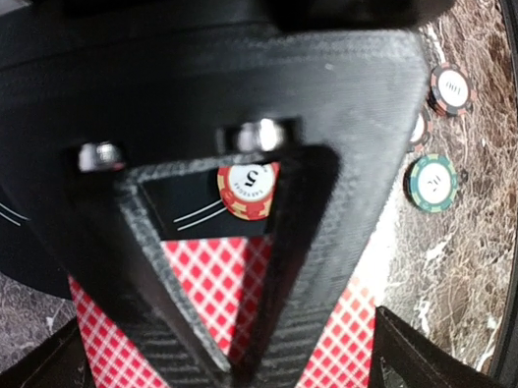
Distance the end effector must still advance to draw level with the green chip?
a) 11.2 centimetres
b) 24.3 centimetres
a)
Tell me the sideways offset of the green chip relative to the end effector.
a) 13.6 centimetres left
b) 13.6 centimetres right
b)
